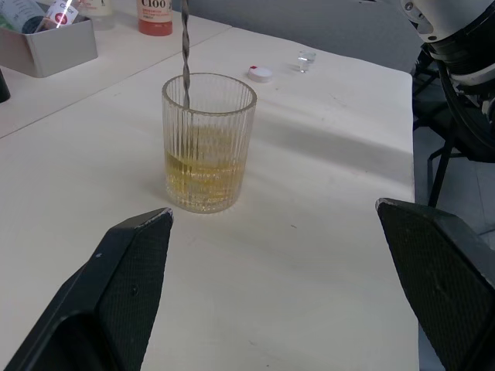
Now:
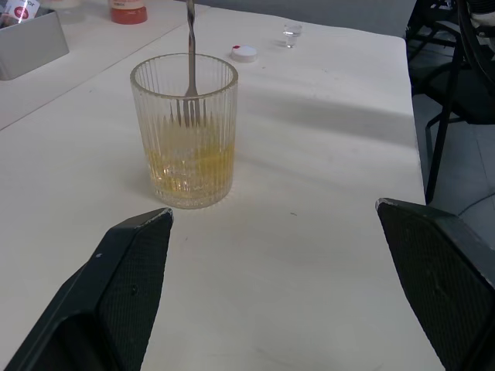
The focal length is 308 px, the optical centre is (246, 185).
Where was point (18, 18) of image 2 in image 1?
[57, 23]
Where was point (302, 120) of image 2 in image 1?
[308, 142]
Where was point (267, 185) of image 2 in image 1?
[272, 199]
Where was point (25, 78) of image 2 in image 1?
[56, 77]
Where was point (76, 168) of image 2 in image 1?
[99, 166]
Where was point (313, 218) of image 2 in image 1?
[311, 233]
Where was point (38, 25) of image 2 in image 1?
[74, 31]
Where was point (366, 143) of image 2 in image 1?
[366, 169]
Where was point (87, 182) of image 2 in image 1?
[107, 179]
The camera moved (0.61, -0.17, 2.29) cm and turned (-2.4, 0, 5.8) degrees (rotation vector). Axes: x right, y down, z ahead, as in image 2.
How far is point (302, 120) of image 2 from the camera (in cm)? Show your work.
Match in image 1: (308, 142)
Lens distortion: small
Without the rotation = (308, 142) rotated by (2.4, 0, -5.8) degrees = (303, 123)
Disparity in y = 123 - 120 = 3 px, too small to triangulate
Depth by eye ≈ 34.0 cm
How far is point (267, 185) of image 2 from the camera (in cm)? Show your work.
Match in image 1: (272, 199)
Lens distortion: small
Without the rotation = (272, 199) rotated by (2.4, 0, -5.8) degrees = (273, 183)
Disparity in x = 273 - 267 = 6 px, too small to triangulate
Depth by eye ≈ 26.1 cm
